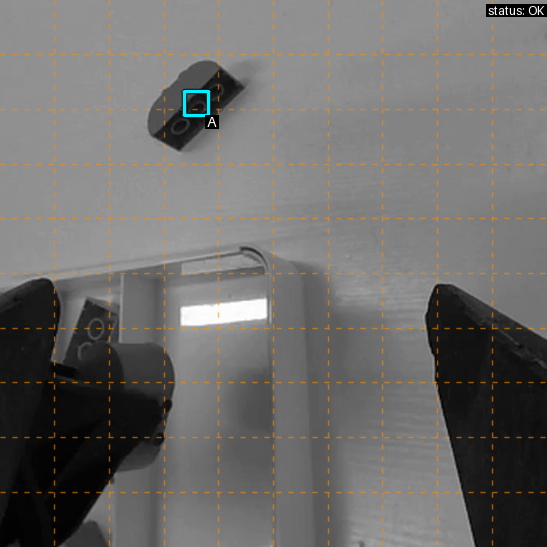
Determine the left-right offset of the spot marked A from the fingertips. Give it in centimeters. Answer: 4 centimetres left.
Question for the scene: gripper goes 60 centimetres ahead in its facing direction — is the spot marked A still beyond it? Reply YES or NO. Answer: NO.
